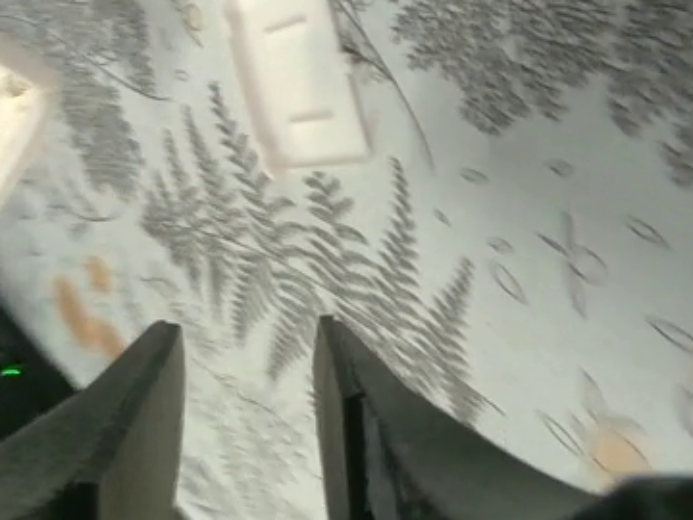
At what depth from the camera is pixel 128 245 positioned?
322 millimetres

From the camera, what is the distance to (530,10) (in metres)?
0.15

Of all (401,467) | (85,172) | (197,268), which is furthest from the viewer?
(85,172)

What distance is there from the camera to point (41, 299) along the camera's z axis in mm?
437

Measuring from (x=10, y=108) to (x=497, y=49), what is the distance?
118 mm

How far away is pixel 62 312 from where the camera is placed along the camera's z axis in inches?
16.40

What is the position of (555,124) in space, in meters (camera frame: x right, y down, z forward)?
(0.038, -0.025, 0.157)

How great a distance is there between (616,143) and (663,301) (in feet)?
0.10

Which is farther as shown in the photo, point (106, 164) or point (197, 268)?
point (106, 164)

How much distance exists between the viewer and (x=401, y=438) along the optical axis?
0.09m

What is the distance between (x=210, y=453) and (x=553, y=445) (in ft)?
0.59

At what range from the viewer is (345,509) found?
9.4cm

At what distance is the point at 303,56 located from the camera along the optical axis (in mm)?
199

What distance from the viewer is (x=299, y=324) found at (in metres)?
0.25

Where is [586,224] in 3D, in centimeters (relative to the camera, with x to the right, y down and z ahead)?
(4.4, -0.7, 16.0)

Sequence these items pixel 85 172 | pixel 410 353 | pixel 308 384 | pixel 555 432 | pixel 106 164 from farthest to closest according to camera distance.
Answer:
1. pixel 85 172
2. pixel 106 164
3. pixel 308 384
4. pixel 410 353
5. pixel 555 432

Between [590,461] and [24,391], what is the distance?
0.36 metres

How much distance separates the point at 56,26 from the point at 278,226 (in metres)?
0.13

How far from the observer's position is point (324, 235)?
0.730ft

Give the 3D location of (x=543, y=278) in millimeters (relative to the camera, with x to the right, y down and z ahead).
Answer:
(39, 4, 173)

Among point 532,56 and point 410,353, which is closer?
point 532,56

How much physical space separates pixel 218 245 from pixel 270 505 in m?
0.10

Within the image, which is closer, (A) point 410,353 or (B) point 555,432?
(B) point 555,432
